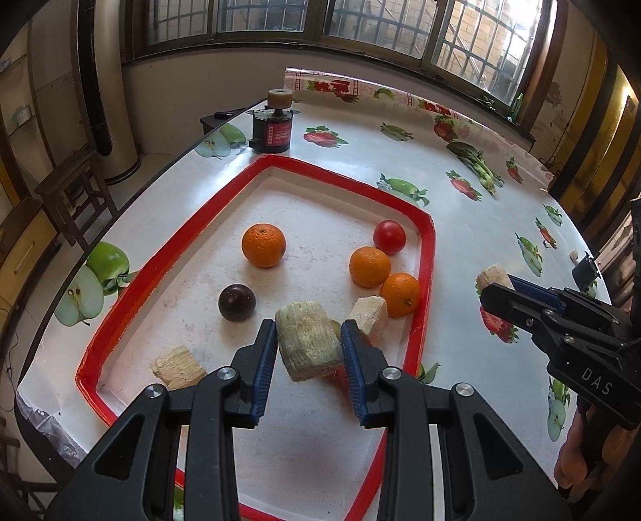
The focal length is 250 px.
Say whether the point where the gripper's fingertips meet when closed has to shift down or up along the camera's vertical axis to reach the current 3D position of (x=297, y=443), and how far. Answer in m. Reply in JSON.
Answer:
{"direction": "down", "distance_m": 0.082}

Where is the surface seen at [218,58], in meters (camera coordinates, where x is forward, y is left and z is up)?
(1.002, 0.520, 1.192)

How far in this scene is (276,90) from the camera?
0.893 ft

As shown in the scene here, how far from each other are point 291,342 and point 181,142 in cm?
194.0

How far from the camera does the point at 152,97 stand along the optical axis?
47.22 inches

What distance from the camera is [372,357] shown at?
0.090m

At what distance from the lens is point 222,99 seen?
1.221 metres

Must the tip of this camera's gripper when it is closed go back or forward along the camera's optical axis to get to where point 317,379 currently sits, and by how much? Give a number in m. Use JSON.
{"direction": "forward", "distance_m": 0.028}

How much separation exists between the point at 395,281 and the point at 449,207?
215mm

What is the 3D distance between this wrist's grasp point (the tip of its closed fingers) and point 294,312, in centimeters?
2.0

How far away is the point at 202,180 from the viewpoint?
0.866 feet

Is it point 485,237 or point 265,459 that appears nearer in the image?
point 265,459

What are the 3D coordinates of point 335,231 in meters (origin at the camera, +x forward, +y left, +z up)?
(0.245, -0.028, 0.032)

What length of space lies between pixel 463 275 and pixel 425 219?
78mm

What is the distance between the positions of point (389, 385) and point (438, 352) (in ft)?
0.465

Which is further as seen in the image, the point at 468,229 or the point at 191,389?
the point at 468,229

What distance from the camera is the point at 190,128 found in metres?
1.418

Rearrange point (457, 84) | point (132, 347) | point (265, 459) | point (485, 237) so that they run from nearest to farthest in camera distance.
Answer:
point (265, 459)
point (132, 347)
point (485, 237)
point (457, 84)

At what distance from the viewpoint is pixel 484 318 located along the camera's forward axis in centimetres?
20.7

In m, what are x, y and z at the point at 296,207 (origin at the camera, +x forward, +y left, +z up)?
(0.258, 0.012, 0.059)

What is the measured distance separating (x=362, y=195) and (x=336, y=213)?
3.6 centimetres

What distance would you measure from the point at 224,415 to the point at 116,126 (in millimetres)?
1953

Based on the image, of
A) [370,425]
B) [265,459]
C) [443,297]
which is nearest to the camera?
[370,425]

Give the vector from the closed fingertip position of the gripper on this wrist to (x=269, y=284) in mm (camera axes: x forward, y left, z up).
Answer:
(69, 31, 17)

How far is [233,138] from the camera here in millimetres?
324

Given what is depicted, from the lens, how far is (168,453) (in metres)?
0.049

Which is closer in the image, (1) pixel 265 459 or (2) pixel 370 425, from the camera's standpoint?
(2) pixel 370 425
